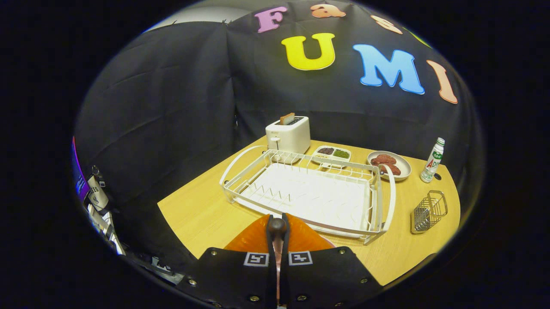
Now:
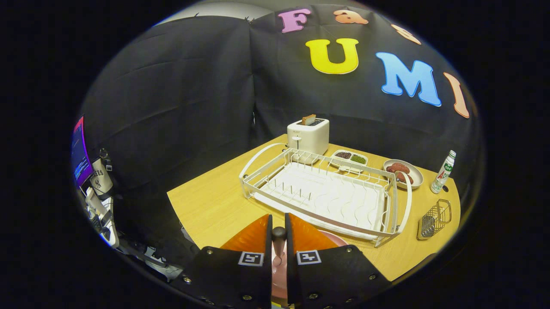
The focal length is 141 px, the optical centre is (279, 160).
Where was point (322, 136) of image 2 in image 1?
[302, 134]
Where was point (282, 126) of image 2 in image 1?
[263, 127]
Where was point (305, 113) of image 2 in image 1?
[284, 112]
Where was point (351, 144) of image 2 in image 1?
[334, 139]
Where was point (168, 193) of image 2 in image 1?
[159, 203]
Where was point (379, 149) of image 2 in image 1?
[363, 142]
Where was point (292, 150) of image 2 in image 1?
[272, 151]
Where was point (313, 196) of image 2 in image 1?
[293, 197]
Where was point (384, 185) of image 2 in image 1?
[368, 179]
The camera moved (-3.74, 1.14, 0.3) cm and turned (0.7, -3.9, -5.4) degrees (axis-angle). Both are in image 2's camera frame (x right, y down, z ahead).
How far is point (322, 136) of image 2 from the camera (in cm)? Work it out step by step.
Match in image 1: (302, 134)
Lens distortion: small
Without the rotation = (302, 134) rotated by (-0.7, 3.9, 5.4) degrees = (314, 138)
Disparity in x = 314 − 322 = -8 px, too small to triangulate
Estimated depth ≈ 57.3 cm
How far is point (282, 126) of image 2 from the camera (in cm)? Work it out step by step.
Match in image 1: (263, 127)
Lens distortion: too large to triangulate
Estimated depth ≈ 97.1 cm
